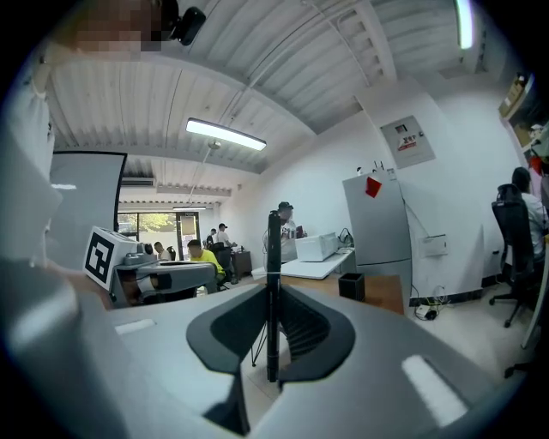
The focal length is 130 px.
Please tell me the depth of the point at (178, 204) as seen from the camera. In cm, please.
455.7 cm
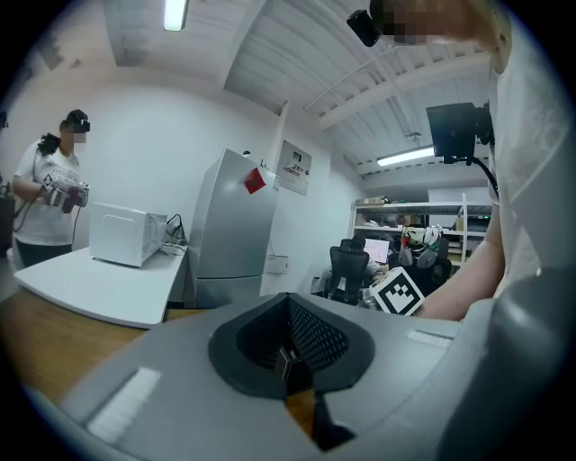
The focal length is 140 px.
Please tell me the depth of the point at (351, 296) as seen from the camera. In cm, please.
140.0 cm
